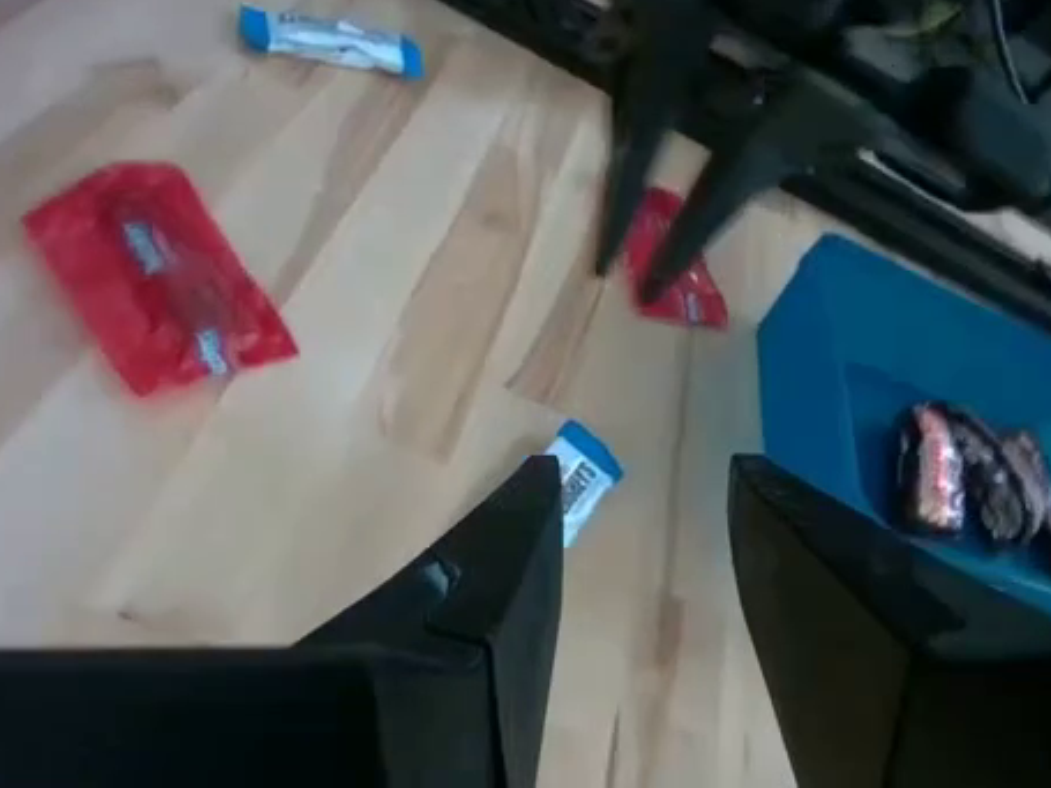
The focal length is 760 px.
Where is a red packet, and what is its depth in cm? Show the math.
Location: (183, 322)
Edges: (91, 330), (224, 242)
Size in the image = sqrt((224 - 91)^2 + (330 - 242)^2) = 159 px
Physical size ≈ 6.3 cm
Distance = focal length * physical size / size in the image = 760 * 6.3 / 159 = 30.1 cm
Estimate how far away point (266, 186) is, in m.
0.342
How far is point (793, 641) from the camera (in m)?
0.084
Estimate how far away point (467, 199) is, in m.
0.400
